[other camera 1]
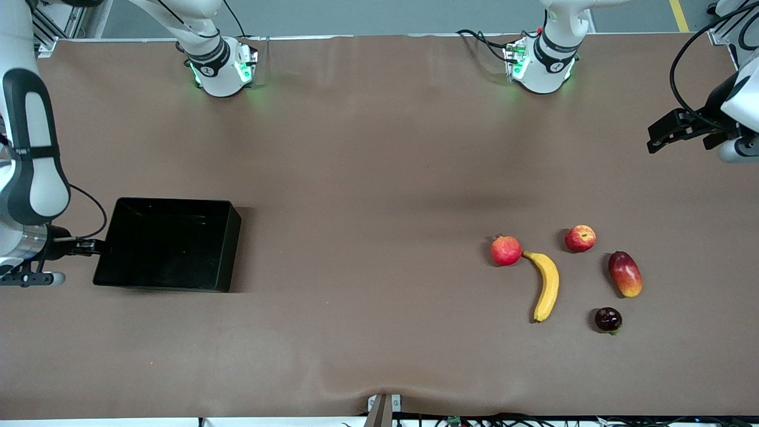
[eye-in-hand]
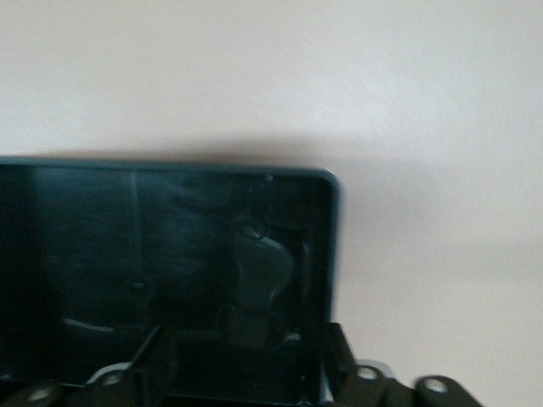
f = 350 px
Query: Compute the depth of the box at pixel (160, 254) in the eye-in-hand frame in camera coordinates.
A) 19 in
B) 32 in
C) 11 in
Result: C
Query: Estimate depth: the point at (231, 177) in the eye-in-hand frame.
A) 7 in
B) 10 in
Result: B
